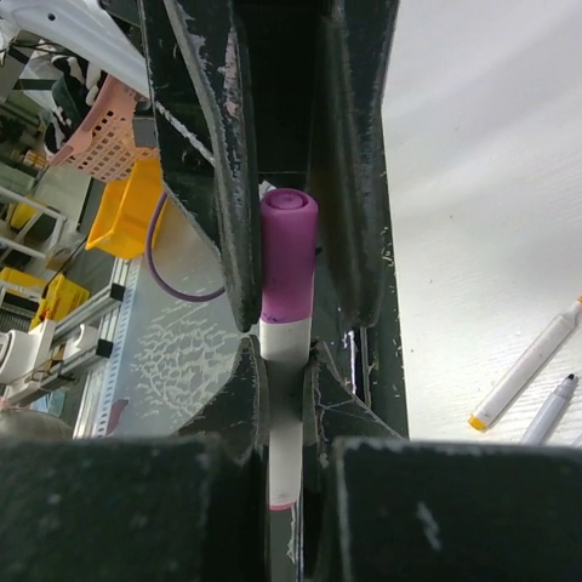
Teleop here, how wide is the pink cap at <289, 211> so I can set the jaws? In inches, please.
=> 0.4 in.
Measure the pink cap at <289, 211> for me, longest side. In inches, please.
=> 1.2 in.
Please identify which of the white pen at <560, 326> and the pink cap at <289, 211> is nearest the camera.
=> The pink cap.
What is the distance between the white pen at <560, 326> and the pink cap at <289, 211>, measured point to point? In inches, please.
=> 10.6 in.
